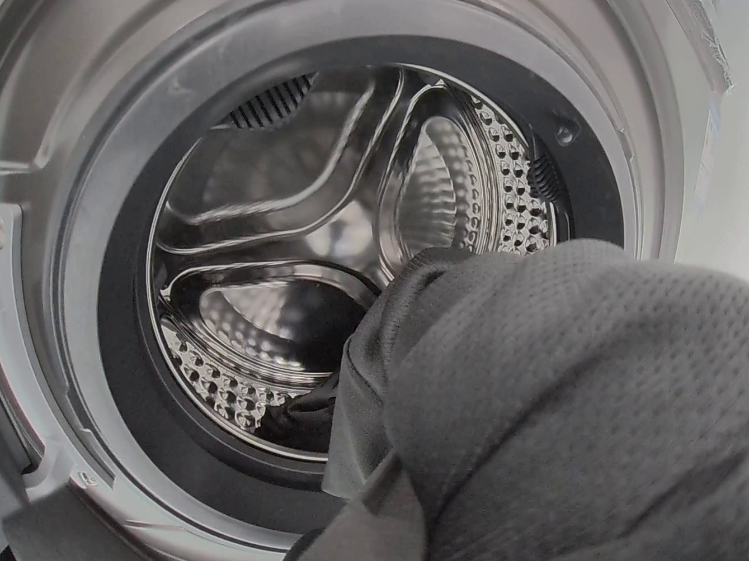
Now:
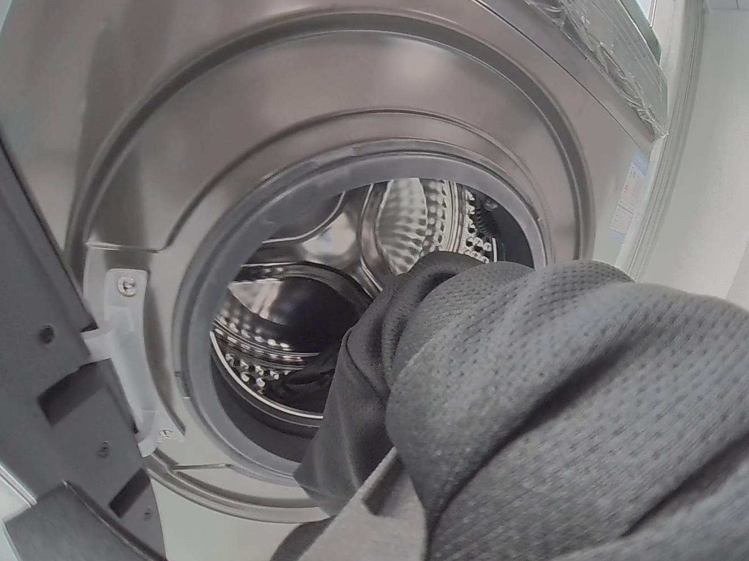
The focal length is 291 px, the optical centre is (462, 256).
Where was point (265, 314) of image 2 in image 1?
[271, 328]
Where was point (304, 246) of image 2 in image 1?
[310, 239]
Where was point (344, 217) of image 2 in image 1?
[358, 205]
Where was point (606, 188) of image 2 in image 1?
[691, 135]
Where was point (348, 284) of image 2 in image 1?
[366, 289]
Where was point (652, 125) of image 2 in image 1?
[723, 68]
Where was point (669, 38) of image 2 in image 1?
hidden
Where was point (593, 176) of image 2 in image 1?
[679, 113]
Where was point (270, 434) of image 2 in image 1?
[251, 487]
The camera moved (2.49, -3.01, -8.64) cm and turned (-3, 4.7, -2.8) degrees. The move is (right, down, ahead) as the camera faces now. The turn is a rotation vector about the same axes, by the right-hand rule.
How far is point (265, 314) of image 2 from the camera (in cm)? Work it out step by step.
In image 1: (271, 328)
Lens distortion: too large to triangulate
Depth ≈ 40.6 cm
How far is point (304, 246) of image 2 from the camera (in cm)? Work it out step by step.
In image 1: (310, 239)
Lens distortion: too large to triangulate
Depth ≈ 40.3 cm
